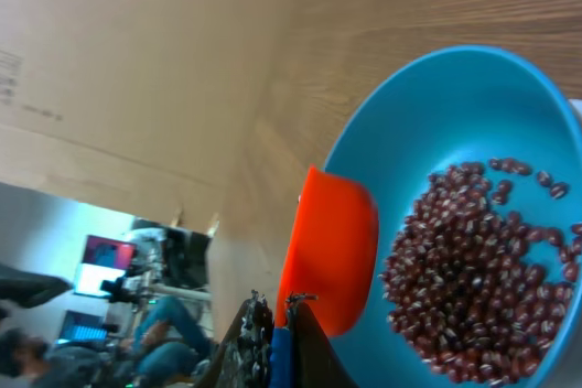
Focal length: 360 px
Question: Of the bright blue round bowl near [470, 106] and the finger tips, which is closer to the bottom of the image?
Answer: the finger tips

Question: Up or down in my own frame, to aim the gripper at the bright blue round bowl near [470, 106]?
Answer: up

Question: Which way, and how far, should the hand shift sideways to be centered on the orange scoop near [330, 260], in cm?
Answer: right by 1.4 cm

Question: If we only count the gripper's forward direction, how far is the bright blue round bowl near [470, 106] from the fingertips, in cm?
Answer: roughly 11.4 cm

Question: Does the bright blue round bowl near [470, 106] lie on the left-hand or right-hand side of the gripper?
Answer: right

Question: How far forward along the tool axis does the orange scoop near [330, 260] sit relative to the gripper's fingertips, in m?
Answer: roughly 0.022 m

